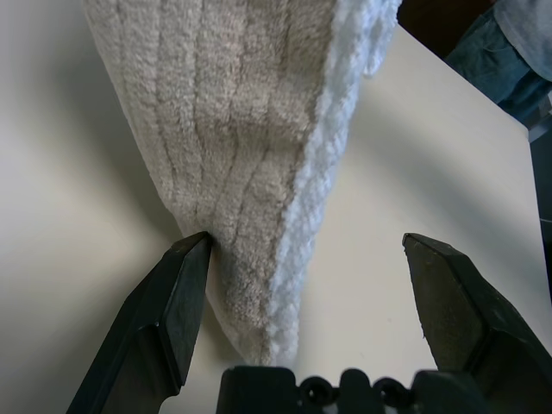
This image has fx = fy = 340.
The direct distance between the surface at 278,201 and the surface at 104,254 works out to 8.1 cm.
The distance from the camera to the surface at 312,354 minus the distance to the surface at 124,288 comes out to 3.4 cm.
The surface at 257,304 appears at a camera distance of 11.7 cm.
From the viewpoint of this photo, the surface at 278,201 is 10.3 cm away.
Taking depth into account, the surface at 97,84 and the surface at 124,288 are 13.4 cm apart.
